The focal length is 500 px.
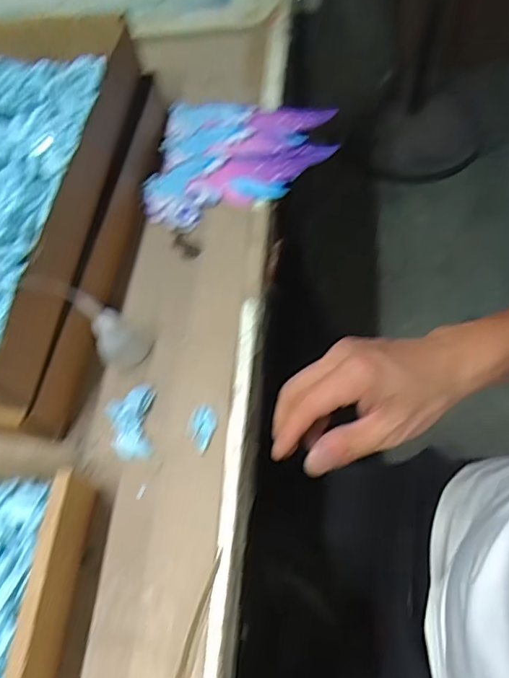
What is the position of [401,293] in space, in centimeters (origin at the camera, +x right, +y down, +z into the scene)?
(41.1, -12.8, 140.1)

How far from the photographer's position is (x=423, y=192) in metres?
1.484

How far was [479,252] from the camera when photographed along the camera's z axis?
129.4cm

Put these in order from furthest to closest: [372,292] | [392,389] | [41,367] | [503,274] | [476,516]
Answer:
[372,292] > [503,274] > [476,516] > [41,367] > [392,389]

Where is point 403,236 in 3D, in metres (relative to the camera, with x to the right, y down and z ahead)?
(0.377, -0.260, 1.263)

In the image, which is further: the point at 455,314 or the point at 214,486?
the point at 455,314

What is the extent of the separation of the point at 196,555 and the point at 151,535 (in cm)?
3.5

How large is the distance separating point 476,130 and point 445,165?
0.121m

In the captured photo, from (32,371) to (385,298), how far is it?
1.213m

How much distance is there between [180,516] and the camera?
35.5 cm

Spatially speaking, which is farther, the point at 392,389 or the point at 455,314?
the point at 455,314

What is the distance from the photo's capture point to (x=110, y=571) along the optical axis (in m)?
0.342

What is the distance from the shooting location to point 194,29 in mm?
647

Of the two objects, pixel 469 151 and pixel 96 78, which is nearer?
pixel 96 78

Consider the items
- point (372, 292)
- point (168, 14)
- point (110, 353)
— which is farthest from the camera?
point (372, 292)

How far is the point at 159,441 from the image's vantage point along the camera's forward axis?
381 millimetres

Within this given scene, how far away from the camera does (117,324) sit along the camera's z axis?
0.379 metres

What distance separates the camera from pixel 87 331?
0.356 metres

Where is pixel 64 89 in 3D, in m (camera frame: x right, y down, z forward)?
(-0.175, -0.231, 0.463)

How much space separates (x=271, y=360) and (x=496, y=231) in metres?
1.058

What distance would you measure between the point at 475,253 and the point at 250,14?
0.897 meters

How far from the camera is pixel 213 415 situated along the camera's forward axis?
382 millimetres
